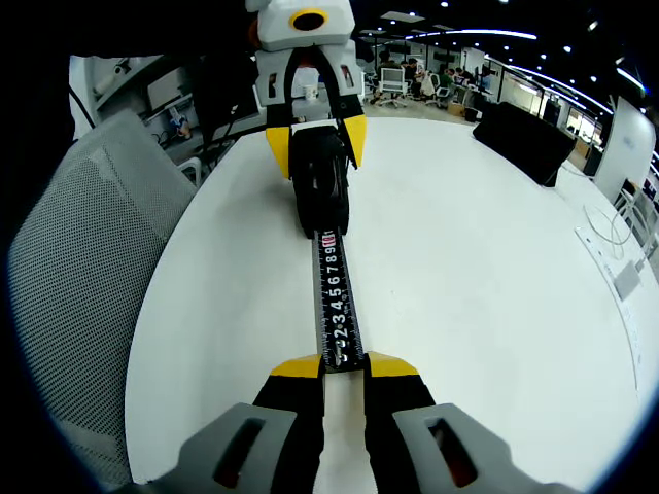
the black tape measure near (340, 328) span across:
2.3cm
